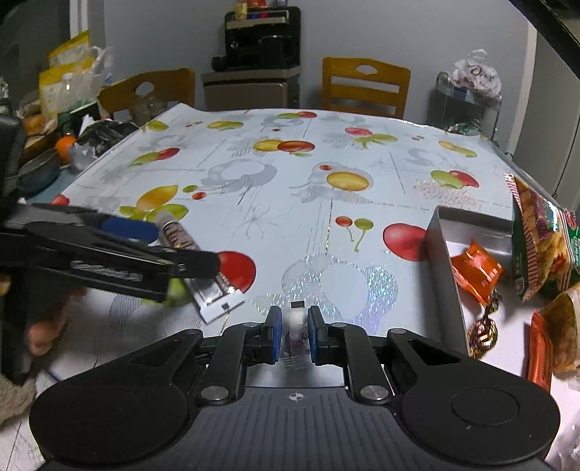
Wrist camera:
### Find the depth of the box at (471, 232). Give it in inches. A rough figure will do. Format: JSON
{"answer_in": 9}

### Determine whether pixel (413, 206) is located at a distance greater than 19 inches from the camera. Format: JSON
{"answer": false}

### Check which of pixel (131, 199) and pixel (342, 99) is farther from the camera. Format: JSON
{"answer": "pixel (342, 99)"}

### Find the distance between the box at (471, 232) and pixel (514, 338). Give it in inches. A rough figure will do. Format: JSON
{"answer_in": 5}

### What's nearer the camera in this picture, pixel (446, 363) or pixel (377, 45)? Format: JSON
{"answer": "pixel (446, 363)"}

